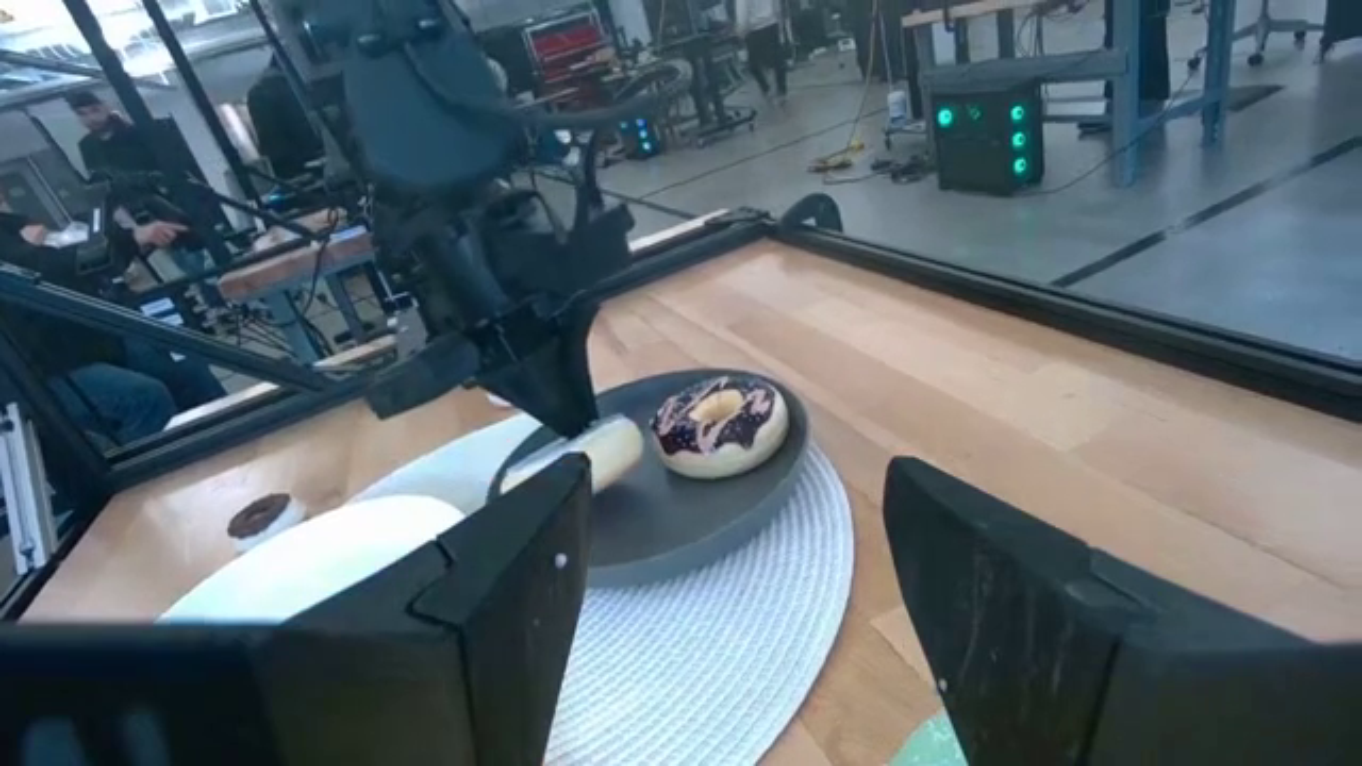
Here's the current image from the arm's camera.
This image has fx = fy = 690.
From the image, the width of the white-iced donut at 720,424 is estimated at 7.7 centimetres.
